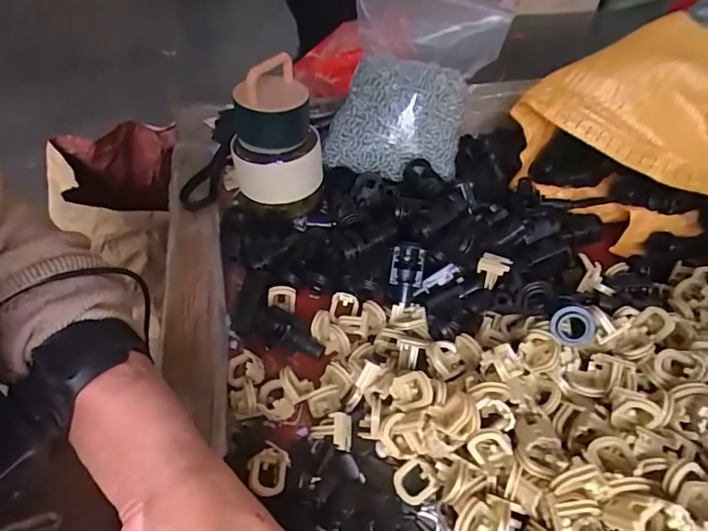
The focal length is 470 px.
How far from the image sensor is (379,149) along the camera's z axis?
45.2 cm

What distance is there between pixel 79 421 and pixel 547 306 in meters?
0.29

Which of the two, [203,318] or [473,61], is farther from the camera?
[473,61]

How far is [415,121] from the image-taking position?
44.1 cm

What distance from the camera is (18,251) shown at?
262 mm

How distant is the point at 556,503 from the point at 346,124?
1.164 ft

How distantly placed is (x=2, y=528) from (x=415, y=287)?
286 mm

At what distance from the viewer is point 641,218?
40.8 cm

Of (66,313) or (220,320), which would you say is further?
(220,320)

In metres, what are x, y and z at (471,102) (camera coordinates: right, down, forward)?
(0.134, -0.186, 0.539)

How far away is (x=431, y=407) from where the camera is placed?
285 mm

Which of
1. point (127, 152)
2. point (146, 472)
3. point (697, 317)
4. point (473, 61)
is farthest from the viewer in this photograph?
point (127, 152)

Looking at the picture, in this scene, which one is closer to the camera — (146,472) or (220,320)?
(146,472)

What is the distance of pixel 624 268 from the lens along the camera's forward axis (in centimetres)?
39.3

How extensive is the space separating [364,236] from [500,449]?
0.17 metres

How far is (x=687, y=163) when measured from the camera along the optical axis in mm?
395

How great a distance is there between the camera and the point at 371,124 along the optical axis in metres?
0.45

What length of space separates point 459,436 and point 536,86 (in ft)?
1.04

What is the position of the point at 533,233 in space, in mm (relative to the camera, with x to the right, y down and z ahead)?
(145, -26, 382)

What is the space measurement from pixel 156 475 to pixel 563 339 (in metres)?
0.25

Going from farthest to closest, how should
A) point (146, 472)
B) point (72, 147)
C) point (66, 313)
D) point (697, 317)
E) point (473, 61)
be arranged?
point (72, 147)
point (473, 61)
point (697, 317)
point (66, 313)
point (146, 472)

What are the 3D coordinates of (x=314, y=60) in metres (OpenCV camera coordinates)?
(-0.065, -0.337, 0.778)

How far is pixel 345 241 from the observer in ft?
1.16
